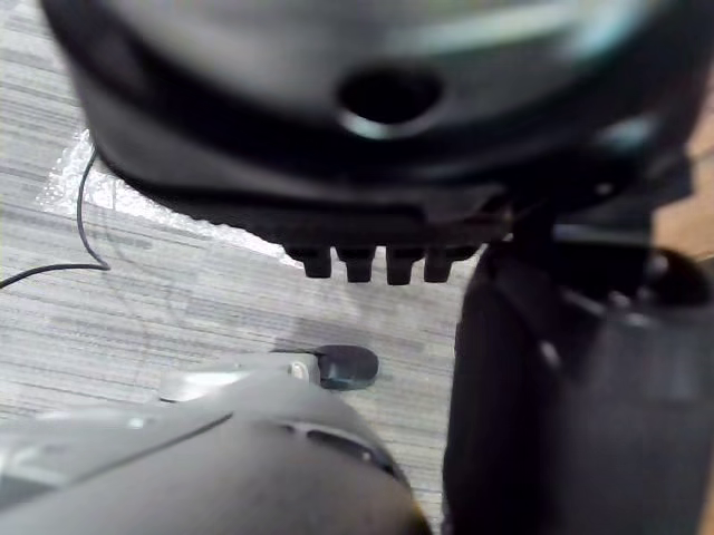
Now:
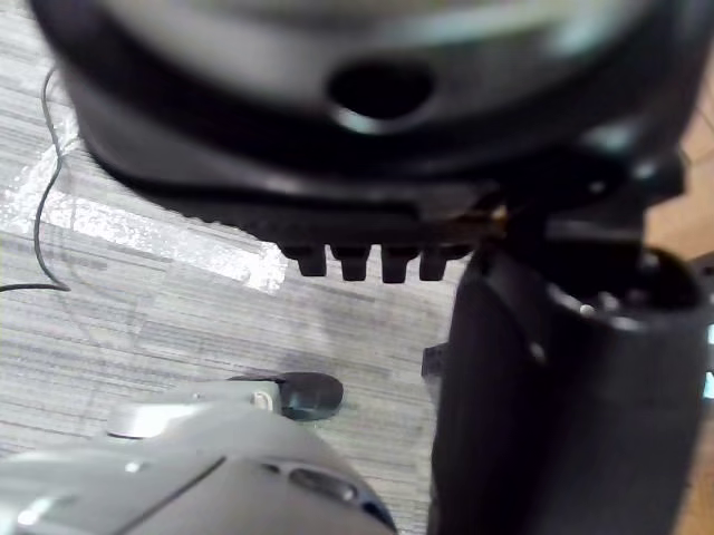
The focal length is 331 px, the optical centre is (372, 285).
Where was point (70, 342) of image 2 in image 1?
[123, 318]
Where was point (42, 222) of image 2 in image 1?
[87, 203]
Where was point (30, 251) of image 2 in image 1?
[77, 231]
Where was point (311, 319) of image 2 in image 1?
[346, 294]
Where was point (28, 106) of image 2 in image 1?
[61, 86]
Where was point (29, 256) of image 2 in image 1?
[77, 237]
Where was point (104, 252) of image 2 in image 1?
[146, 231]
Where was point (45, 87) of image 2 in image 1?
hidden
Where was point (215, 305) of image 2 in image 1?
[254, 282]
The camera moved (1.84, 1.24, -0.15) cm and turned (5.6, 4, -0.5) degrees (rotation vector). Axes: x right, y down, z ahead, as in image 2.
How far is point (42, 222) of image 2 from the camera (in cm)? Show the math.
Match in image 1: (87, 203)
Lens distortion: small
Without the rotation = (87, 203) rotated by (-5.6, -4, 0.5) degrees = (51, 230)
Parallax in x = 51 − 42 = 9 px, too small to triangulate
Estimated depth ≈ 50.3 cm
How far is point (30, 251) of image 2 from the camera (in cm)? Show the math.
Match in image 1: (77, 231)
Lens distortion: small
Without the rotation = (77, 231) rotated by (-5.6, -4, 0.5) degrees = (37, 258)
Parallax in x = 37 − 30 = 7 px, too small to triangulate
Estimated depth ≈ 49.2 cm
